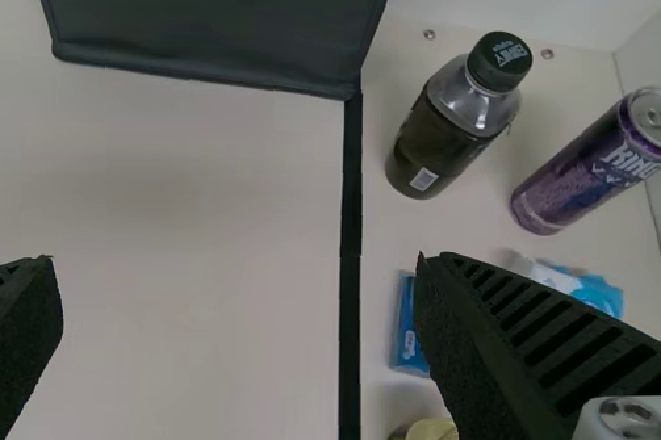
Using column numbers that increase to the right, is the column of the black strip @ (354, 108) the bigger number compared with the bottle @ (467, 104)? no
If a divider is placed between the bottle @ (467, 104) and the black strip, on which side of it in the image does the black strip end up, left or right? left
